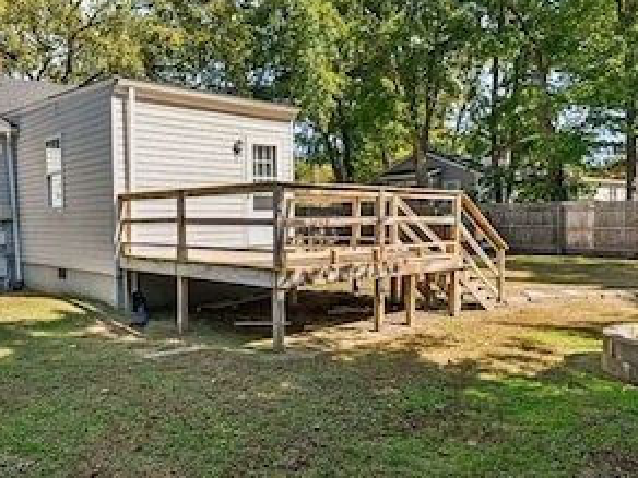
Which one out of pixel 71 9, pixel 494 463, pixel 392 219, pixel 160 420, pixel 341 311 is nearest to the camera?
pixel 494 463

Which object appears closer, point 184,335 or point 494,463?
point 494,463

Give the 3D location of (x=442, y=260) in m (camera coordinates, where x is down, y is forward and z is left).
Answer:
(0.32, 9.49, -1.78)

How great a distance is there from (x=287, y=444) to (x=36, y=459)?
5.85 ft

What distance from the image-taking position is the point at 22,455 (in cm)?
435

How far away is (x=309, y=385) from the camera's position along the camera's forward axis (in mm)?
6144

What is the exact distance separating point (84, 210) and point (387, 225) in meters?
5.51

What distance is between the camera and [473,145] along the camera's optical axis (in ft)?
89.6

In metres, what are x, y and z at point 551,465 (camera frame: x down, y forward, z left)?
(1.50, 4.28, -1.51)

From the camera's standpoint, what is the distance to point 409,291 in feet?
29.5

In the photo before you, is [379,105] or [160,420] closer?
[160,420]

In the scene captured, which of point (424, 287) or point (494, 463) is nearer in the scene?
point (494, 463)

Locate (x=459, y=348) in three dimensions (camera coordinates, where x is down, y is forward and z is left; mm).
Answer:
(1303, 7669, -1648)

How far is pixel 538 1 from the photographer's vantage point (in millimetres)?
22451

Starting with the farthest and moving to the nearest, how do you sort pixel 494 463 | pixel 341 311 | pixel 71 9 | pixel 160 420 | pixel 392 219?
pixel 71 9 → pixel 341 311 → pixel 392 219 → pixel 160 420 → pixel 494 463

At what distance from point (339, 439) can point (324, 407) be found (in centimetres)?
78

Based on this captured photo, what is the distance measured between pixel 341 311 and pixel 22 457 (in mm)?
6457

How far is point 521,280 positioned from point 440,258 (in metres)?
5.58

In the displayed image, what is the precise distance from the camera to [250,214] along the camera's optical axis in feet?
39.0

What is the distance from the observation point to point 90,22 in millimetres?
23943

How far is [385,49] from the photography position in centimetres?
2308

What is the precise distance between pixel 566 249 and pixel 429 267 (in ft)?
46.1

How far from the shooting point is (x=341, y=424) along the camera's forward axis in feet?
16.6
